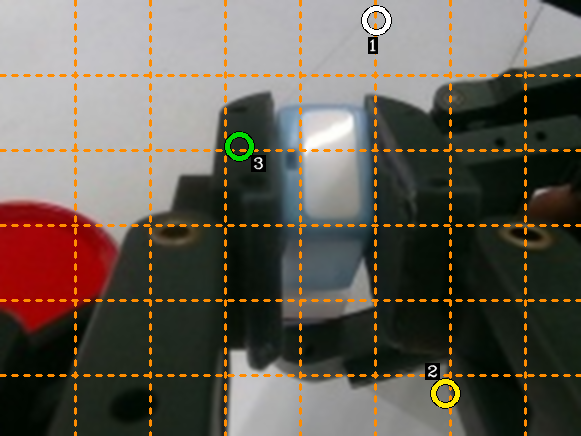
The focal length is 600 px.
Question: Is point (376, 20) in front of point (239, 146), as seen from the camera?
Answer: Nope

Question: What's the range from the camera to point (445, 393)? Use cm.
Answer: 22.3 centimetres

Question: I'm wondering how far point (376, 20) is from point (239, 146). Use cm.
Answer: 30.4 centimetres

